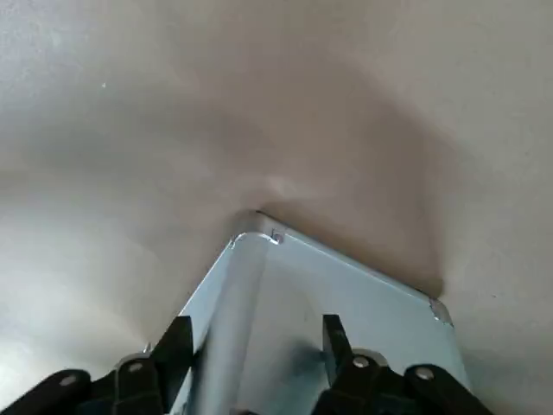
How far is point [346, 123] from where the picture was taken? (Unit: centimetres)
~16 cm
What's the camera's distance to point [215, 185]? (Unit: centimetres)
~20 cm
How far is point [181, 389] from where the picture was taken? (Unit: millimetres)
~130 mm
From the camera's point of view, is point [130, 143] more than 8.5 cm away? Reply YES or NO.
YES
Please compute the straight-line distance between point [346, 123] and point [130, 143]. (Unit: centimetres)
~12 cm
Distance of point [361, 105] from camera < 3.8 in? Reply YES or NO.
NO
